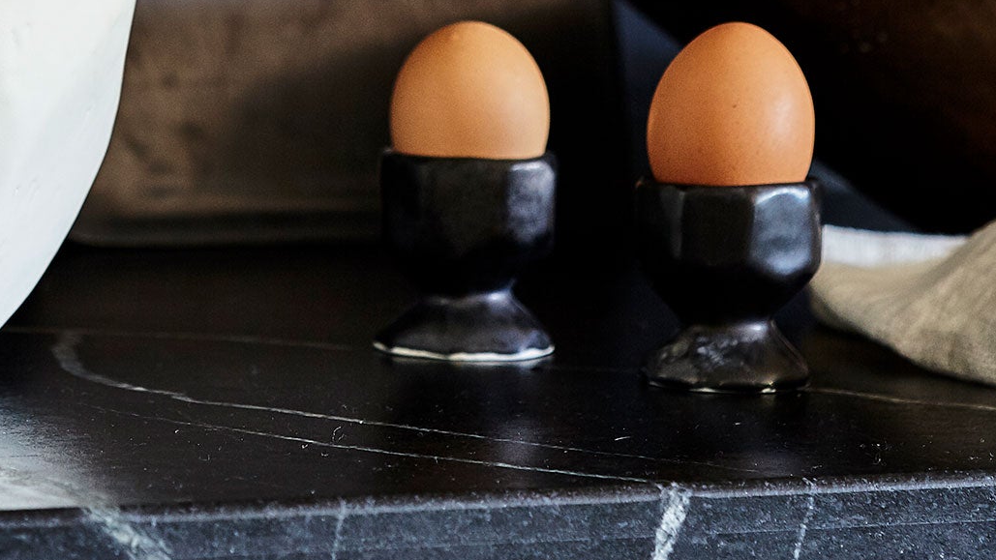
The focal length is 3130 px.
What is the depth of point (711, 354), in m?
0.805
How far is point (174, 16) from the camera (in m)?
1.055
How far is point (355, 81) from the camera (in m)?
1.068
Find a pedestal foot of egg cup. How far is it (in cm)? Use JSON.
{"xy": [727, 279], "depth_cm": 79.1}
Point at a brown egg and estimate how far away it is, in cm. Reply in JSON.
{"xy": [730, 112], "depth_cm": 78.6}
